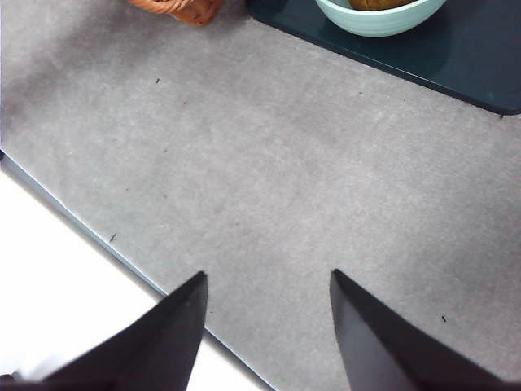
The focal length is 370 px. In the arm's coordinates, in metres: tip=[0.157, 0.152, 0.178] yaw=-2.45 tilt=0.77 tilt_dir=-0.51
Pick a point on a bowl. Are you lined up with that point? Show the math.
Bowl: pixel (379, 19)
Spot straight below the gripper: (338, 304)
Offset right in the image ≈ 0.048 m
Offset up in the image ≈ 0.188 m
Image right, in the arm's axes = (cos(yaw), sin(yaw)) = (cos(-2.45), sin(-2.45)) = (-0.770, -0.638)
Image up, in the arm's axes = (-sin(yaw), cos(yaw)) = (0.638, -0.770)
Move = offset right × image right + offset up × image up = 0.048 × (-0.770, -0.638) + 0.188 × (0.638, -0.770) = (0.083, -0.175) m
Goal = tip + move = (0.157, 0.152) + (0.083, -0.175) = (0.240, -0.023) m
Length of the move = √(0.083² + (-0.175)²) = 0.194 m
Lined up (within 0.02 m)? 0.194 ≥ 0.02, so no
